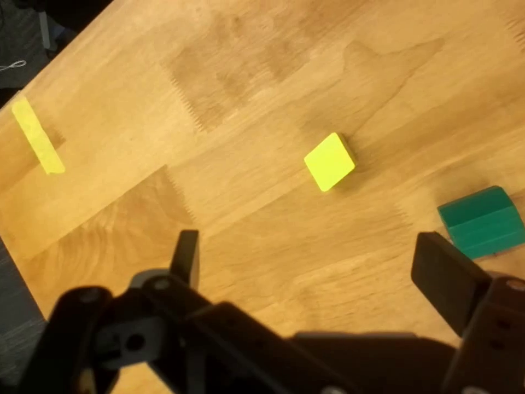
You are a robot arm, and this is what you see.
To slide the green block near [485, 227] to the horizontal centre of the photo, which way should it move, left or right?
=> left
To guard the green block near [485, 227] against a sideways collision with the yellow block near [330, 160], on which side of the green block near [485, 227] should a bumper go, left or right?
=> left
